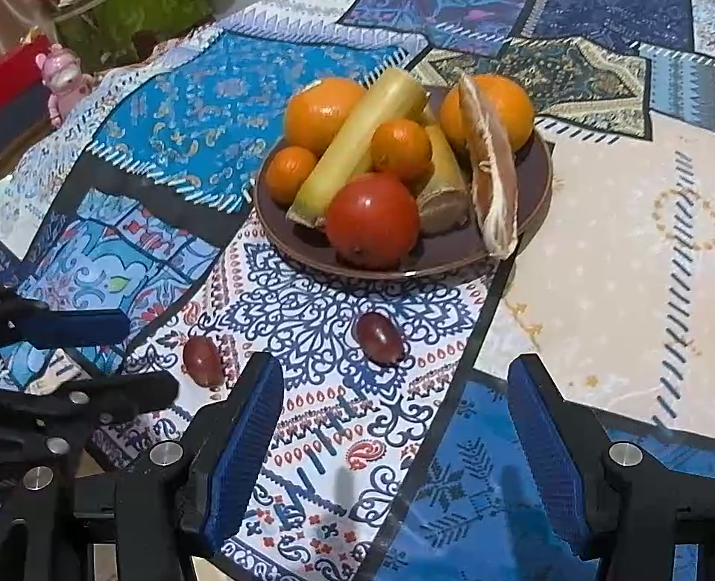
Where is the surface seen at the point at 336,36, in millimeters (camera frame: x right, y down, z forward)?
(-28, -285, 465)

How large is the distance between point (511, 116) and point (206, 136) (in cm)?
25.0

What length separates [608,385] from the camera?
0.196m

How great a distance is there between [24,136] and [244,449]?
113.1 cm

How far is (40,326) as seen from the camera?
0.178m

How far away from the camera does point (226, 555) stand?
0.554ft

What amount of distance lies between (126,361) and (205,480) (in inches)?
7.70

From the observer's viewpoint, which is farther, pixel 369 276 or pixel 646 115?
pixel 646 115

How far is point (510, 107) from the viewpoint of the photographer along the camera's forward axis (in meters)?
0.259

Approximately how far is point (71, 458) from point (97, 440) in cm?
11.0

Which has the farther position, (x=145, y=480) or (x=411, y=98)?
(x=411, y=98)

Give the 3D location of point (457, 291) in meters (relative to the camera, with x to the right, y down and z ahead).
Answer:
(0.053, 0.001, 0.240)

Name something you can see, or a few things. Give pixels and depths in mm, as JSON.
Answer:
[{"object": "red tomato", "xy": [372, 219], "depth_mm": 222}, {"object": "brown plate", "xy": [525, 213], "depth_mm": 244}, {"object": "patchwork cloth", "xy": [665, 219], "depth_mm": 243}]

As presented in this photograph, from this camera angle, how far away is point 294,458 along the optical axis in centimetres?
20.0

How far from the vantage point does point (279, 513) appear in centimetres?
18.4

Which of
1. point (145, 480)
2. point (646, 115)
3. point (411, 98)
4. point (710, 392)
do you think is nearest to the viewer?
point (145, 480)

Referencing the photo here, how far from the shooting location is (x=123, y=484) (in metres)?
0.071

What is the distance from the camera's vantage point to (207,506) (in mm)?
71
